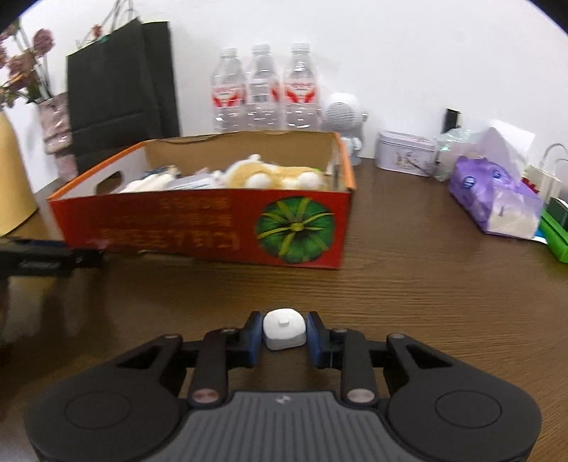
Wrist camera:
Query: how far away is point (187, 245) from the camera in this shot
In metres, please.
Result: 0.221 metres
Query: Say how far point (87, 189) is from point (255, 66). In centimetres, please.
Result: 36.2 centimetres
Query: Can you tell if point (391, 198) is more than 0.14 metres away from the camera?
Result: yep
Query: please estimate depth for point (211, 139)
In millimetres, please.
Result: 377 millimetres
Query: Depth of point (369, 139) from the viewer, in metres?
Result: 0.479 metres
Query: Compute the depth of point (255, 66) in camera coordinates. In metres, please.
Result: 0.402 metres
